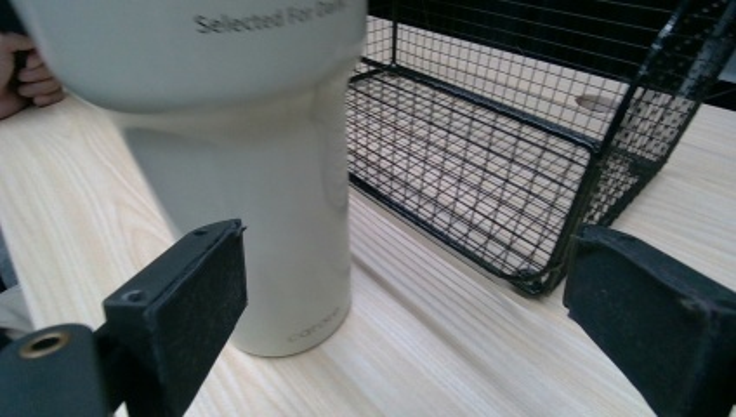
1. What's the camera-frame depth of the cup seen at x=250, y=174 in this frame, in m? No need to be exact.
0.12m
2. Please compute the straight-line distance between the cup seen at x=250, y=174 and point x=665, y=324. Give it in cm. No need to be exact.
11cm
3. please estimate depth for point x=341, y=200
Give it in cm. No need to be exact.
16cm
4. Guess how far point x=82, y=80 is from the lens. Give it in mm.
94mm
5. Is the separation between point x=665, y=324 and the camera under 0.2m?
yes
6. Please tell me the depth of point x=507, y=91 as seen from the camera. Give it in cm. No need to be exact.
45cm
